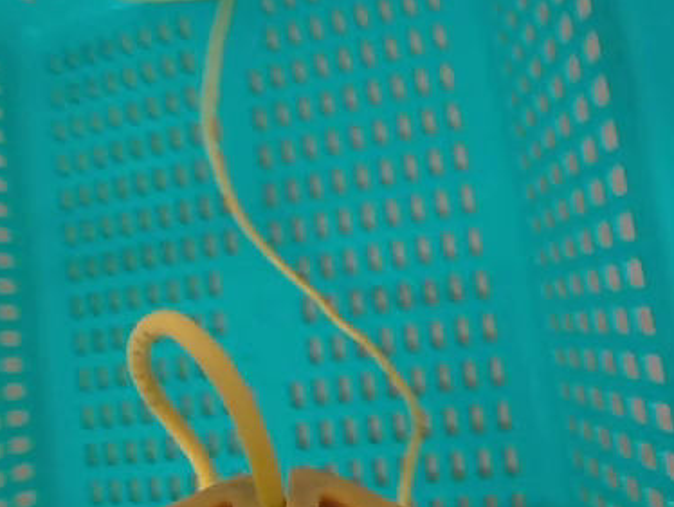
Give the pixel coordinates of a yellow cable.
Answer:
(244,406)

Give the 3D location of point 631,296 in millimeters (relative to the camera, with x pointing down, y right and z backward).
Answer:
(10, 67, -168)

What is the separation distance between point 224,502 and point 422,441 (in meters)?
0.177

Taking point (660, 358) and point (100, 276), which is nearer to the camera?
point (660, 358)

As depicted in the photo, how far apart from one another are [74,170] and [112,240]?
36 mm

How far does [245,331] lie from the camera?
26.9 cm

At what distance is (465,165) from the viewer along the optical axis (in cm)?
25.6

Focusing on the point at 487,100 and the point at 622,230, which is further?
the point at 487,100

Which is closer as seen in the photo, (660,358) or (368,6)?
(660,358)

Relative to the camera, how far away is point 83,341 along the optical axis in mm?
287

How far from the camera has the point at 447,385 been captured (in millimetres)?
253

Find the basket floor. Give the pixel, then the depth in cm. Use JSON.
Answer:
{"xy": [130, 246], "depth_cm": 28.2}

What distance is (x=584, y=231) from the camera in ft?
0.630

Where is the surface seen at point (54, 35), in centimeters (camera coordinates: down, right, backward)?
(-9.3, -12.1, -29.4)

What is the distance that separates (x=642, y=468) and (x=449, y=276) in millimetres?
95

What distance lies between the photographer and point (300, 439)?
0.263 m

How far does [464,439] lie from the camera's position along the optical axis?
0.814 ft

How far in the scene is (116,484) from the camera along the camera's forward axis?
0.916ft

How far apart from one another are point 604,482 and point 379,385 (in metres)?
0.081
